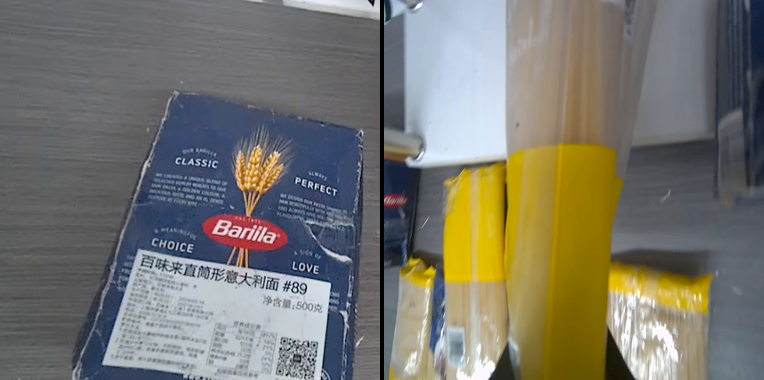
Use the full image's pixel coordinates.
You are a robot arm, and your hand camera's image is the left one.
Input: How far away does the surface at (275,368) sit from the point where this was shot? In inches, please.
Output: 11
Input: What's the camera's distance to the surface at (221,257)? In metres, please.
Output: 0.32
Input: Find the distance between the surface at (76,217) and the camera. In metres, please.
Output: 0.42
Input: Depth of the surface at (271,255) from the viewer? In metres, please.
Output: 0.32
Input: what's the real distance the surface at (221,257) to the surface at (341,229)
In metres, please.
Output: 0.08
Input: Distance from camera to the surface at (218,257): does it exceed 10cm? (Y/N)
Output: Y
